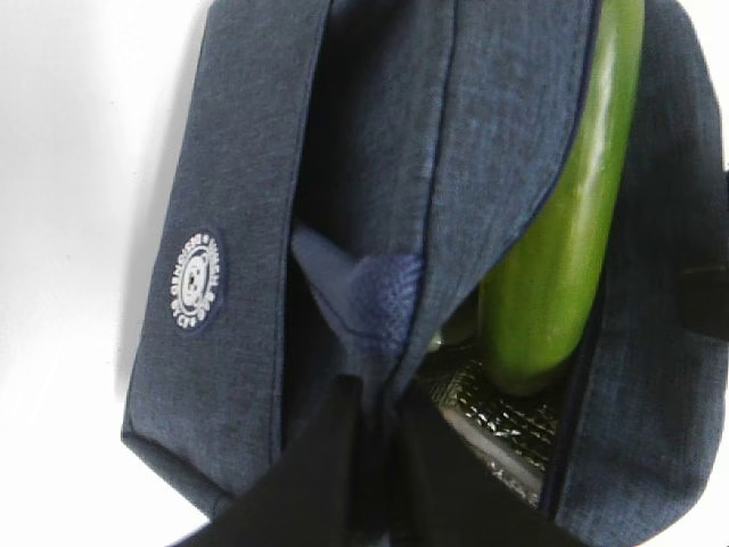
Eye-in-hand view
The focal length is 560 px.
Has pixel [407, 397] got more than 0.16 m of space between it and the camera? Answer yes or no.
no
By how much does the camera's distance to pixel [5, 481] exceed its distance to pixel [419, 426]? (in m)
0.137
what depth is pixel [440, 523] at
(in m)
0.070
Depth estimate for pixel [496, 509], please. (in m)
0.071
What is the direct line distance between pixel [407, 397] and pixel [5, 481]? (in m)
0.210
how far away is pixel [417, 463] from the camera in this shot
(in m)
0.084
